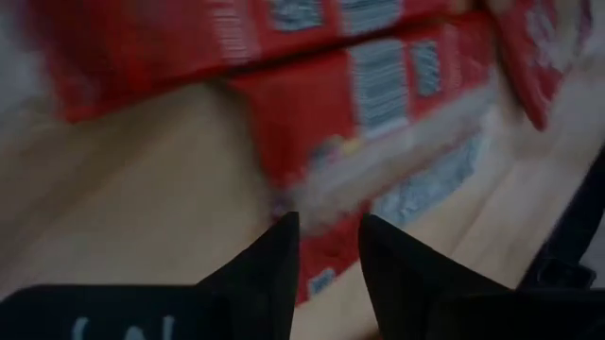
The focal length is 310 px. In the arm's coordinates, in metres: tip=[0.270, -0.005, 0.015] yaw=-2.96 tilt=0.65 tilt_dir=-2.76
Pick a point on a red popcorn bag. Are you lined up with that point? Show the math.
Red popcorn bag: pixel (379, 142)
Going straight down, the gripper lands at: (314, 217)
Offset right in the picture: about 0.031 m
Offset up in the picture: about 0.028 m
Picture right, in the arm's axes = (cos(yaw), sin(yaw)) = (cos(-2.96), sin(-2.96)) = (-0.984, -0.181)
Picture up, in the arm's axes = (-sin(yaw), cos(yaw)) = (0.181, -0.984)
Move = offset right * picture right + offset up * picture up = 0.031 * (-0.984, -0.181) + 0.028 * (0.181, -0.984) = (-0.025, -0.033) m
New position = tip + move = (0.270, -0.005) + (-0.025, -0.033) = (0.245, -0.038) m
Distance to move = sqrt((-0.025)^2 + (-0.033)^2) = 0.041 m
Lined up (within 0.02 m)? 0.041 >= 0.02, so no
